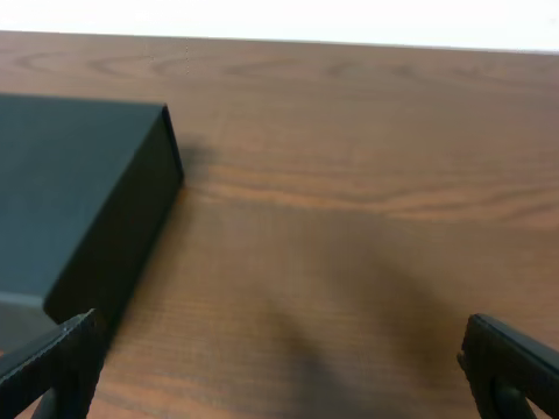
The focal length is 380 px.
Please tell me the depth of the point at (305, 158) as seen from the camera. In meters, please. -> about 0.381 m
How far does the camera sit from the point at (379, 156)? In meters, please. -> about 0.381 m
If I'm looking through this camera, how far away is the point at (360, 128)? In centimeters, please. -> about 41.4 cm
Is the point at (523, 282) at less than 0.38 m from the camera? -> yes
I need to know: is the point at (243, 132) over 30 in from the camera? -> no
